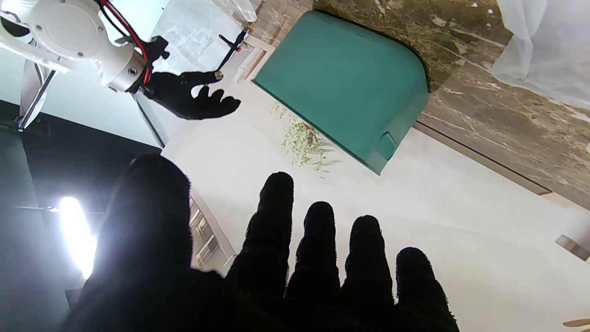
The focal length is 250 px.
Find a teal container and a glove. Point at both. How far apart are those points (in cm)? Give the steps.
Teal container: pixel (341, 74), depth: about 32.6 cm
Glove: pixel (171, 86), depth: about 44.6 cm
Offset across the image: about 28.3 cm
Depth offset = 44.6 - 32.6 = 12.0 cm
Straight-line distance = sqrt(offset across the image^2 + depth offset^2) = sqrt(28.3^2 + 12.0^2) = 30.7 cm
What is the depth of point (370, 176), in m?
0.665
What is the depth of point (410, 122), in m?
0.377
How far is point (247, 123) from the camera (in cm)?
99.4
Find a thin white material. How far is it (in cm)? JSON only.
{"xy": [541, 65], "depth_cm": 18.8}
